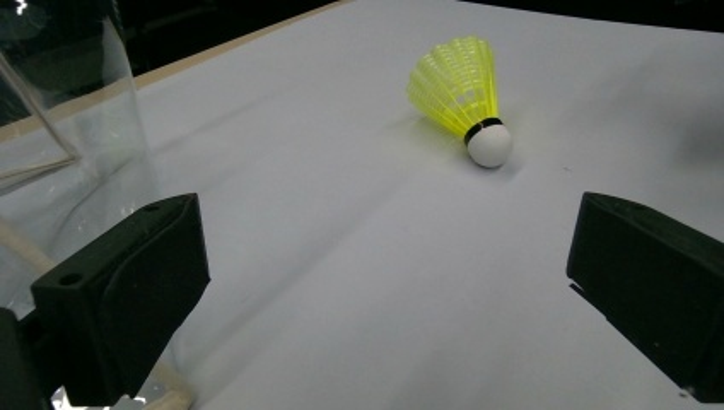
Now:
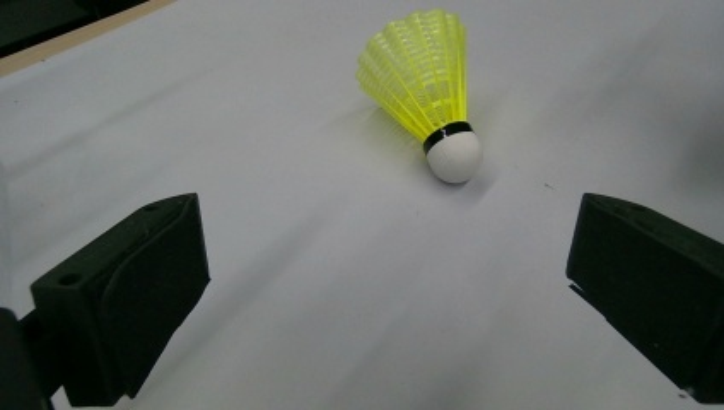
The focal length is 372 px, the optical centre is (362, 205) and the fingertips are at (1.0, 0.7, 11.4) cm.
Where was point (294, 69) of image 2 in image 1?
[349, 91]
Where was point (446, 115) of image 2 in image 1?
[482, 113]
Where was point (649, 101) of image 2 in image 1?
[648, 109]
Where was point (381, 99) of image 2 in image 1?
[428, 106]
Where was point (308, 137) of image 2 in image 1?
[366, 138]
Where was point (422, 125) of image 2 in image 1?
[463, 122]
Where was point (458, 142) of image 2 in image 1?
[493, 133]
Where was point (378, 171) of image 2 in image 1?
[426, 161]
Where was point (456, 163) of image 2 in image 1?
[491, 150]
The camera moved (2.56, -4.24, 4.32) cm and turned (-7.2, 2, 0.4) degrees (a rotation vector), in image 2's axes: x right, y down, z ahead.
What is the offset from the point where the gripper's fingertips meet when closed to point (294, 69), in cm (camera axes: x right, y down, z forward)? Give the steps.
Match in image 1: (349, 91)
Lens distortion: small
With the camera's turn undone = (349, 91) rotated by (7.2, -2, -0.4) degrees = (334, 37)
Shift in x = 334 - 294 = 40 px
Pixels from centre = 334 - 362 = -28 px
Depth = (focal length * move right - pixels from centre * move ahead) / shift = (372 * 2.56 - (-28) * 4.32) / 40 = (952.32 - (-120.96)) / 40 = 1073.28 / 40 = 26.8 cm
Right of the camera = (x - centre x) * depth / focal length = (294 - 362) * 26.8 / 372 = -4.9 cm
Down from the camera = (y - centre y) * depth / focal length = (69 - 205) * 26.8 / 372 = -9.8 cm
From the fingertips = (right, down, depth) - fingertips = (-4.9, -9.8, 26.8) - (1.0, 0.7, 11.4) = (-5.9, -10.5, 15.4) cm
Between the fingers? no
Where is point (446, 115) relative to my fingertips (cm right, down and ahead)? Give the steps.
Match in image 1: (482, 113)
Lens distortion: small
With the camera's turn undone = (482, 113) rotated by (7.2, -2, -0.4) degrees = (471, 62)
Shift in y = 62 - 115 = -53 px
Pixels from centre = 62 - 205 = -143 px
Depth = (focal length * move down - pixels from centre * move ahead) / shift = (372 * (-4.24) - (-143) * 4.32) / (-53) = (-1577.28 - (-617.76)) / (-53) = -959.52 / (-53) = 18.1 cm
Right of the camera = (x - centre x) * depth / focal length = (446 - 362) * 18.1 / 372 = 4.1 cm
Down from the camera = (y - centre y) * depth / focal length = (115 - 205) * 18.1 / 372 = -4.4 cm
From the fingertips = (right, down, depth) - fingertips = (4.1, -4.4, 18.1) - (1.0, 0.7, 11.4) = (3.1, -5.1, 6.7) cm
Between the fingers? no
